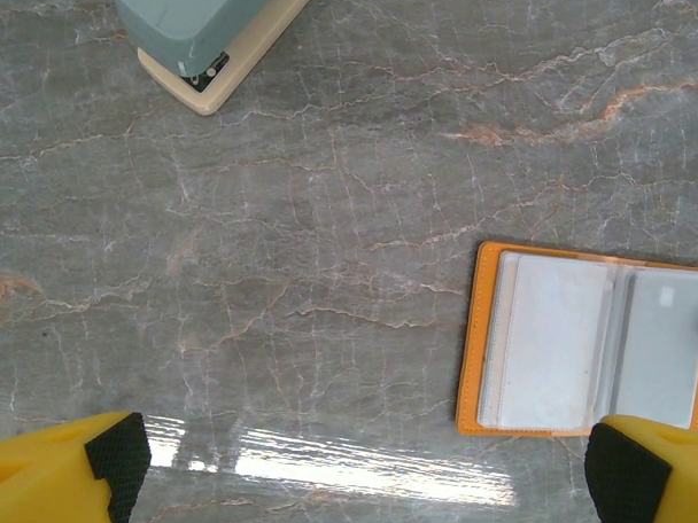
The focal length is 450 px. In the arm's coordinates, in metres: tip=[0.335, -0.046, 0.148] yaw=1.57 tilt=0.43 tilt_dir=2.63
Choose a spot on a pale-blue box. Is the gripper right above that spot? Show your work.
Pale-blue box: at (201, 31)
Going straight down, the gripper lands at: (311, 315)
Gap right in the image ≈ -0.038 m
Gap up in the image ≈ 0.110 m
Image right, in the arm's axes = (cos(yaw), sin(yaw)) = (cos(1.57), sin(1.57)) = (0.001, 1.000)
Image up, in the arm's axes = (-sin(yaw), cos(yaw)) = (-1.000, 0.001)
Move = gap right × image right + gap up × image up = -0.038 × (0.001, 1.000) + 0.110 × (-1.000, 0.001) = (-0.110, -0.038) m
Target = tip + move = (0.335, -0.046) + (-0.110, -0.038) = (0.225, -0.084) m
Length of the move = √((-0.110)² + (-0.038)²) = 0.116 m
Lined up (within 0.02 m)? 0.116 ≥ 0.02, so no
